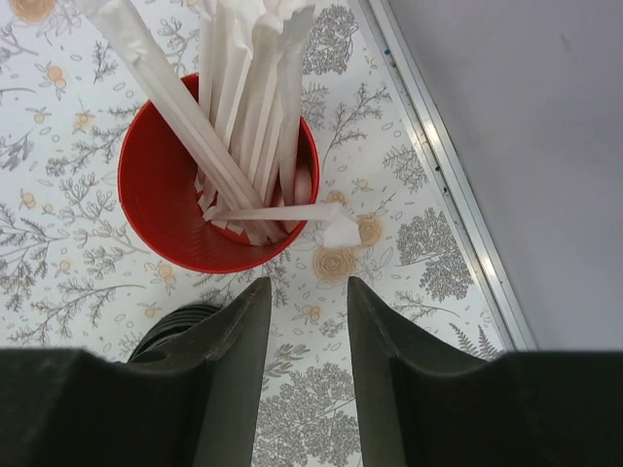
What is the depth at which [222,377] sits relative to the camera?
0.072 metres

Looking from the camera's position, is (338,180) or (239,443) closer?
(239,443)

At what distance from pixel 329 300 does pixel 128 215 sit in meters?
0.209

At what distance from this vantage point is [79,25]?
1.105 feet

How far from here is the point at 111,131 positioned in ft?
1.130

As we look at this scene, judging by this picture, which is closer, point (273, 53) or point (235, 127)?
point (273, 53)

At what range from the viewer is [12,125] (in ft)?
1.124

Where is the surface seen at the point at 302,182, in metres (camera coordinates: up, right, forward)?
(0.033, -0.006, 0.230)

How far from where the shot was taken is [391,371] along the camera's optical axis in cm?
6.7

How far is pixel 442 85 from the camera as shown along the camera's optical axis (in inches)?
13.59

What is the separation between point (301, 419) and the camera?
1.209 ft

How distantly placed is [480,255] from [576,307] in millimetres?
90

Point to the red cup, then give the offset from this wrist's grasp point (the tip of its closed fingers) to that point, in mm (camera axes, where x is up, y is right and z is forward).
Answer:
(161,209), offset (36, -90, 82)

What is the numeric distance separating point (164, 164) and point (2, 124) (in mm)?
225

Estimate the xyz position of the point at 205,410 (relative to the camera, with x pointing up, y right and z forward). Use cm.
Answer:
(-2.8, -1.7, 6.2)

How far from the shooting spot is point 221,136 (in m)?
0.208

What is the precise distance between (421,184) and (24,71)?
37.3cm

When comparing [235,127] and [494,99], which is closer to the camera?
[235,127]
